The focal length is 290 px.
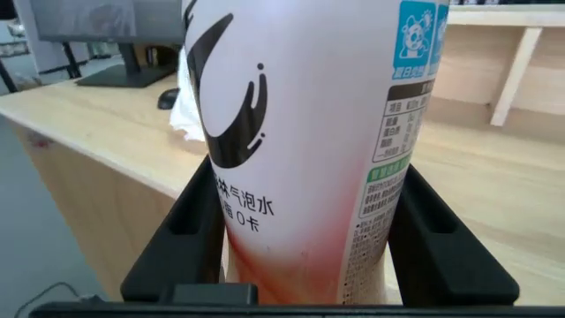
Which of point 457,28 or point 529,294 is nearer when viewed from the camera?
point 529,294

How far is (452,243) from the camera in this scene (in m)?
0.075

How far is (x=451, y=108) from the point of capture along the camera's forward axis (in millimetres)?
567

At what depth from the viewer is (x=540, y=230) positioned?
0.312 metres

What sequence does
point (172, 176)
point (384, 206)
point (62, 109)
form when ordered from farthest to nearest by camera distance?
point (62, 109), point (172, 176), point (384, 206)

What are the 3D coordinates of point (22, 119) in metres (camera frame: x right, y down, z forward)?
(-0.622, -0.095, 0.691)

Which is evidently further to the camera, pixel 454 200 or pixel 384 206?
pixel 454 200

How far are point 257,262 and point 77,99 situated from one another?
3.059ft

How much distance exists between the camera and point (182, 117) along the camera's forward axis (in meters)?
0.513

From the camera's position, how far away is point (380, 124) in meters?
0.064

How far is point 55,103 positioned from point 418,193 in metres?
0.959

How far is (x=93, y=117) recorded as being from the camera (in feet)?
2.226

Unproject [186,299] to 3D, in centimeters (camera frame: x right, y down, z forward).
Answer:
(-2.0, 3.0, 6.1)

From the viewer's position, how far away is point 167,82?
0.849 meters

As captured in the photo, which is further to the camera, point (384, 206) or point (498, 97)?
point (498, 97)

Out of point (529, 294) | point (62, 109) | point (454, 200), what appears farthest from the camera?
point (62, 109)

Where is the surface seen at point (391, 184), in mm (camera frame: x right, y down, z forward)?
(30, 7, 78)

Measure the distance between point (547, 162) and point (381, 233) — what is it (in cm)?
46.7

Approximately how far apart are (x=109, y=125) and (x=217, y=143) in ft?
2.166

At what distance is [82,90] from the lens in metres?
0.868

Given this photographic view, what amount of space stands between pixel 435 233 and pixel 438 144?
441 millimetres

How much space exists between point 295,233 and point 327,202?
13mm

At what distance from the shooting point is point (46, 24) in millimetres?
902
